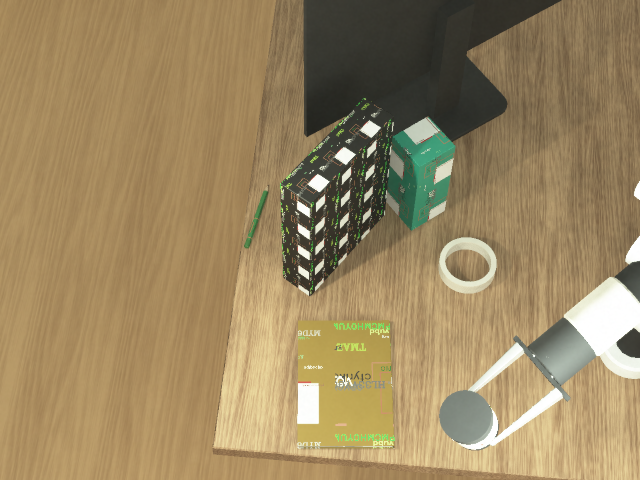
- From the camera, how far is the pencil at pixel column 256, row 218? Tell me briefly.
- I'd estimate 2.15 m.
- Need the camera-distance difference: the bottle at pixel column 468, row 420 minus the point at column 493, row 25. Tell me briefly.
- Around -0.73 m, I think.
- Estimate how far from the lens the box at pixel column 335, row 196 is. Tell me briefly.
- Its depth is about 1.91 m.
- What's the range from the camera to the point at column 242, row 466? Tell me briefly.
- I'd say 2.79 m.
